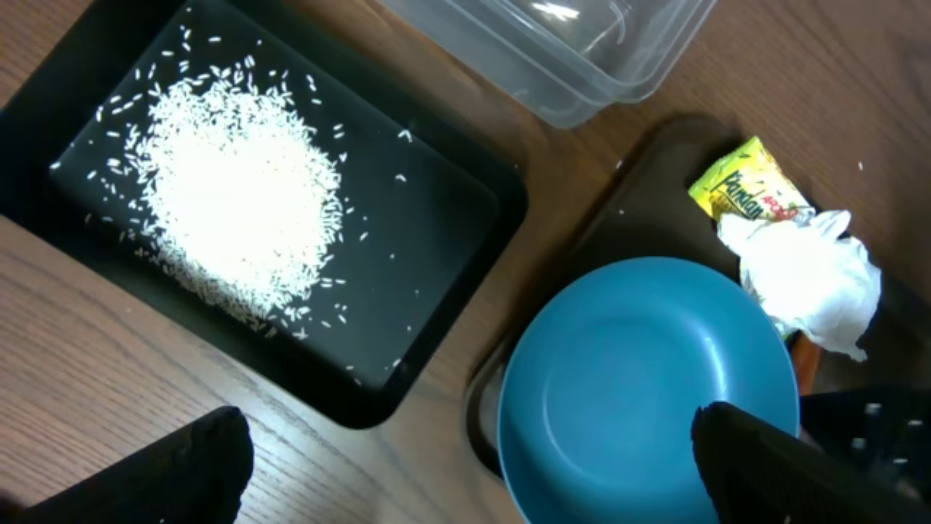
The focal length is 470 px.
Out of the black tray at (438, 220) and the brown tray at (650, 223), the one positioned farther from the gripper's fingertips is the brown tray.
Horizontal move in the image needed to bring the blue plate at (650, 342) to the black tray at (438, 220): left.
